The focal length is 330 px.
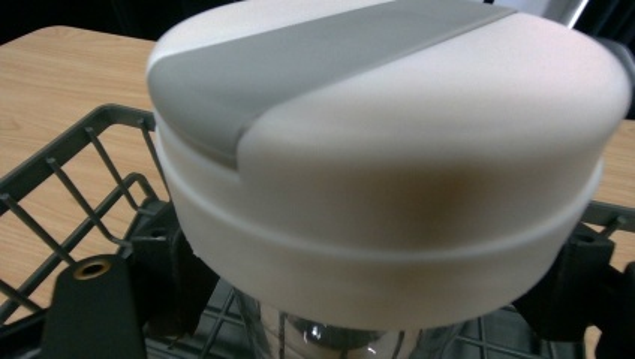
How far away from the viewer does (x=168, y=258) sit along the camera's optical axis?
6.8cm

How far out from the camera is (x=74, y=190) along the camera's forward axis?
0.134m

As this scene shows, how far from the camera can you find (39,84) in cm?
34.2

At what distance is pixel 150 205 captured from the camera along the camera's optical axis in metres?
0.191

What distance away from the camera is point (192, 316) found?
7.7cm

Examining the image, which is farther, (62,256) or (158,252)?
(62,256)

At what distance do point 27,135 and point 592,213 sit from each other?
392 millimetres

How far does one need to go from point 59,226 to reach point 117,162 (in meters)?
0.065

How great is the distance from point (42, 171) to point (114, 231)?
111 millimetres

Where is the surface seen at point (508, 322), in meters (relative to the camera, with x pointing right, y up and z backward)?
(0.108, -0.080, -0.181)

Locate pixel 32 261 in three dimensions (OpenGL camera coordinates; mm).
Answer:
(-178, -51, -202)

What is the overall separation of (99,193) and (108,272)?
0.719ft

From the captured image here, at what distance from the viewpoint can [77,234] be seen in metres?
0.145

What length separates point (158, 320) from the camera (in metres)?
0.073

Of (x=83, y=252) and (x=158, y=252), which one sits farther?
(x=83, y=252)

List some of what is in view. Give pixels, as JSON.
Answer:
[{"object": "white-lidded jar", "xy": [390, 166]}]

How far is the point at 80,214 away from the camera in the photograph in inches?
8.98

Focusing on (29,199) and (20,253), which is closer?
(20,253)
